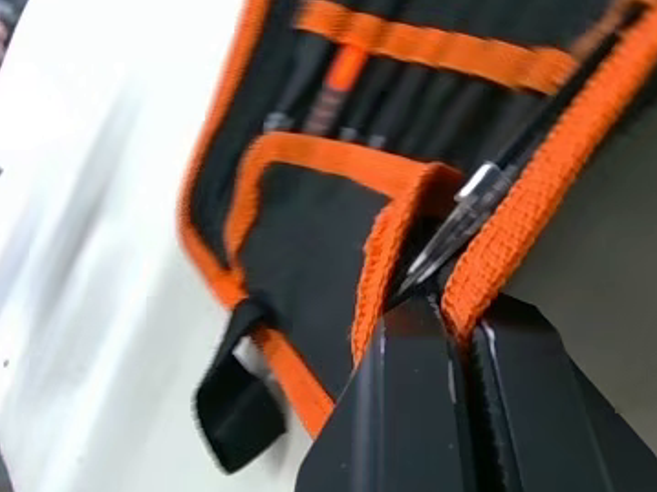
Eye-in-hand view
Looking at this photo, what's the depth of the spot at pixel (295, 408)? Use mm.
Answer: About 182mm.
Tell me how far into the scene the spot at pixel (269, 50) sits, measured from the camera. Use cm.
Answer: About 23.8cm.
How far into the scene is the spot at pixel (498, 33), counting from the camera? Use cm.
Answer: About 15.9cm.
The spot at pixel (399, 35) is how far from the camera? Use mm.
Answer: About 189mm.
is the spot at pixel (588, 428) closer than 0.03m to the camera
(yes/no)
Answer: No.
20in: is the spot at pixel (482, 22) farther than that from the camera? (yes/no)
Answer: No.
